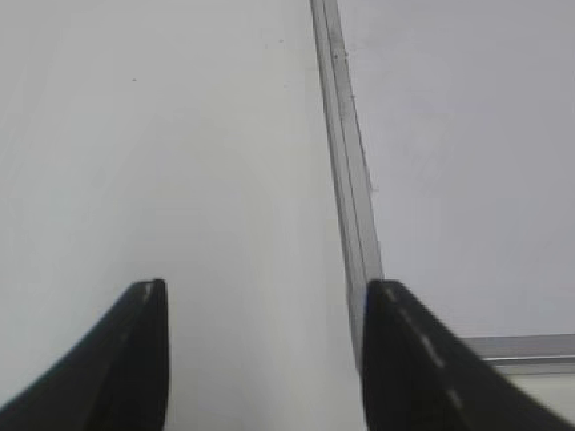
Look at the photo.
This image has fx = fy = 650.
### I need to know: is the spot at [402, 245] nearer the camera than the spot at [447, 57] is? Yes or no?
Yes

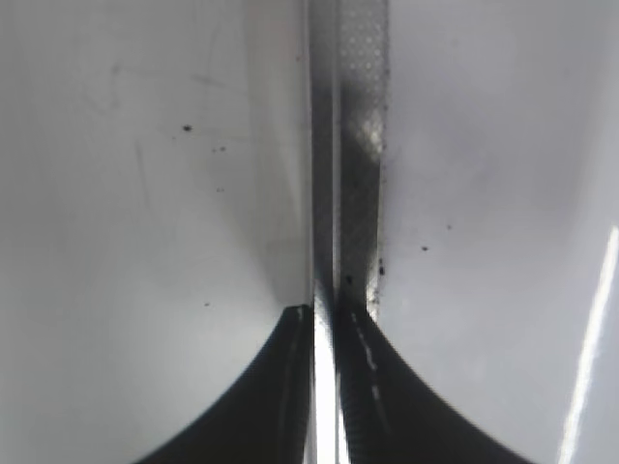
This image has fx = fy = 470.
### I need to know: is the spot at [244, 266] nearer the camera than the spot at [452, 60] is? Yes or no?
No

